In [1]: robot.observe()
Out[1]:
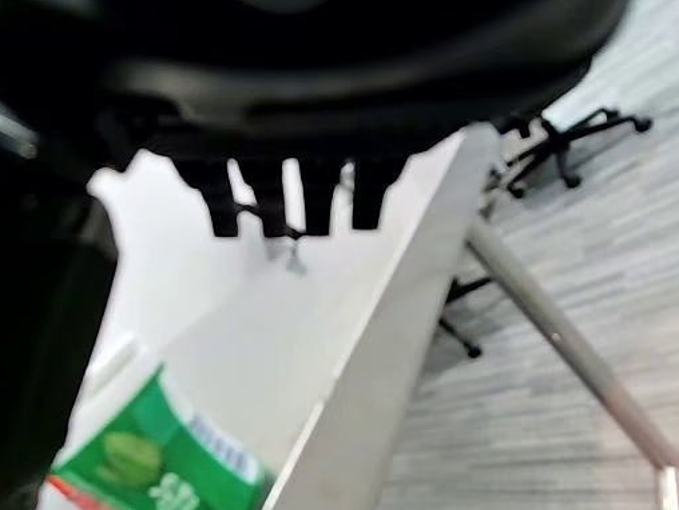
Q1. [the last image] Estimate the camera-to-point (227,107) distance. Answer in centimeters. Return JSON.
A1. {"value_cm": 6.0}

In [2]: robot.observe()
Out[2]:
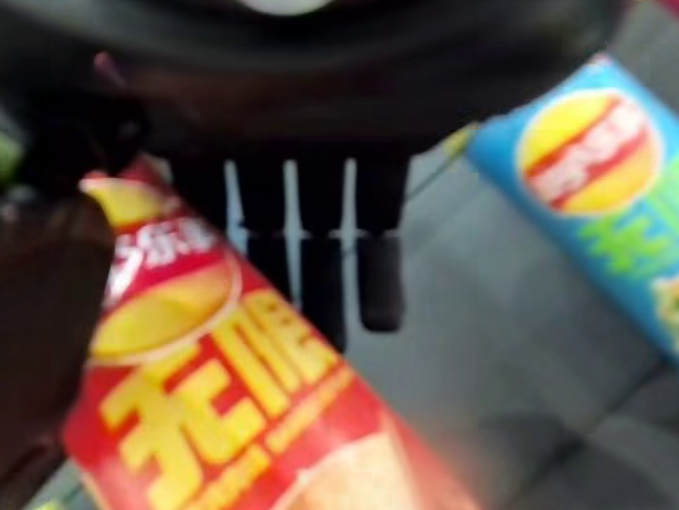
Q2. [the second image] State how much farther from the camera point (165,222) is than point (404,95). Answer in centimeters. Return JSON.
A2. {"value_cm": 2.5}

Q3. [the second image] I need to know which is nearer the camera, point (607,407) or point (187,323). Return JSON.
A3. {"value": "point (187,323)"}

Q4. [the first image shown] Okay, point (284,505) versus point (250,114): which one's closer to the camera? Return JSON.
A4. {"value": "point (250,114)"}

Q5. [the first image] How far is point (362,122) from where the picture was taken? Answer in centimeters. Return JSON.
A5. {"value_cm": 6.4}

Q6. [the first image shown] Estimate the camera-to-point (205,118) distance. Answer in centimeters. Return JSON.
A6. {"value_cm": 6.2}

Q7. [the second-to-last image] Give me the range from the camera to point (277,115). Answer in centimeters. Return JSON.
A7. {"value_cm": 6.3}

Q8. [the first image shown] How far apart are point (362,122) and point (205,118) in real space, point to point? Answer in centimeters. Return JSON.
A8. {"value_cm": 2.5}

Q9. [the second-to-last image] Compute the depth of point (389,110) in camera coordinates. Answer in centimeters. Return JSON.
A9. {"value_cm": 6.2}

